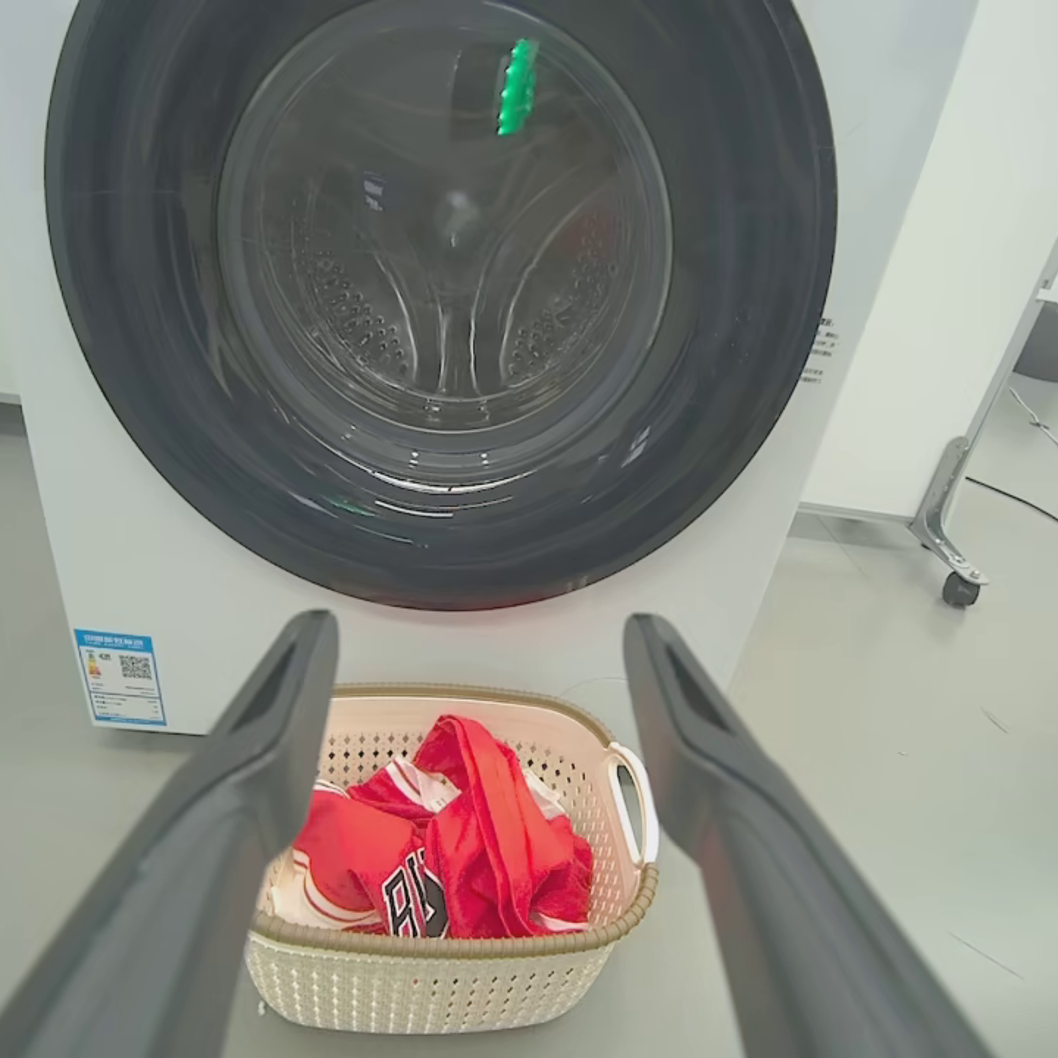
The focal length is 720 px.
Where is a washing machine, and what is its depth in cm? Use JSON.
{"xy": [443, 252], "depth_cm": 51.9}
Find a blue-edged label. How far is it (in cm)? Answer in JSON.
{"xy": [116, 656], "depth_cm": 63.7}
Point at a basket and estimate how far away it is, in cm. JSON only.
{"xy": [357, 982], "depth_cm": 41.9}
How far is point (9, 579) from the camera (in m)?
0.813
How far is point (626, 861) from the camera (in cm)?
50.3
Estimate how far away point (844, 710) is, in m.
0.900
